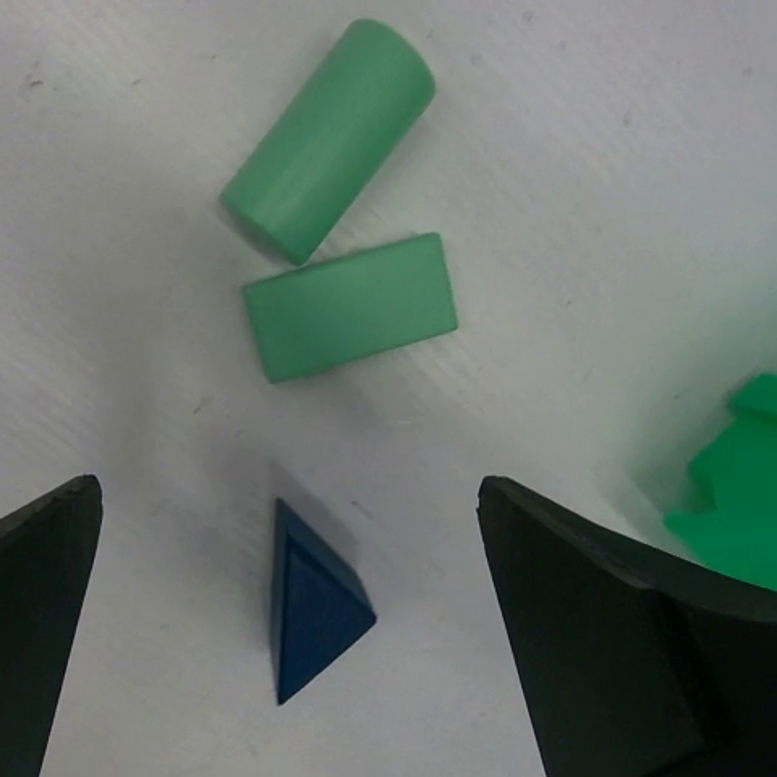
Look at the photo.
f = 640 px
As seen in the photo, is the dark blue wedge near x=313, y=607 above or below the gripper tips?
Below.
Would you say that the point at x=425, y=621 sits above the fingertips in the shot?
Nope.
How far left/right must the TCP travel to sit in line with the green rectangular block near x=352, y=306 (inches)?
Right by 0.6 inches.
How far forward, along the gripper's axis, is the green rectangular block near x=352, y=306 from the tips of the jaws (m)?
0.054 metres.
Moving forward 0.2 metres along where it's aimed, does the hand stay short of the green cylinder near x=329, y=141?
Nope.
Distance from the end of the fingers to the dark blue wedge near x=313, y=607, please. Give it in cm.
5.2 centimetres.
